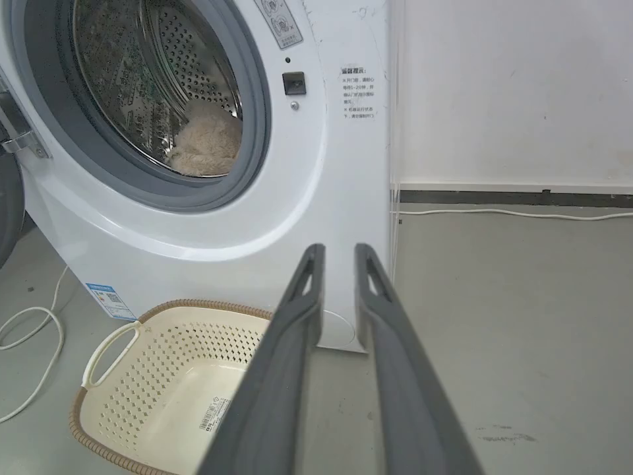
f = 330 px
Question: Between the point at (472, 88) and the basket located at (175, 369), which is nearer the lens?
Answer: It looks like the basket located at (175, 369) is nearer.

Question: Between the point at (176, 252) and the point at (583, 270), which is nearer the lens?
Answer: It looks like the point at (176, 252) is nearer.

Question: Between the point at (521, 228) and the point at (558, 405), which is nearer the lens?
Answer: It looks like the point at (558, 405) is nearer.

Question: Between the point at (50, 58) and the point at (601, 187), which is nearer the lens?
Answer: It looks like the point at (50, 58) is nearer.

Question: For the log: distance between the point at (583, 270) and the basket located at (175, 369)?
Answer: Straight line: 0.877 meters.

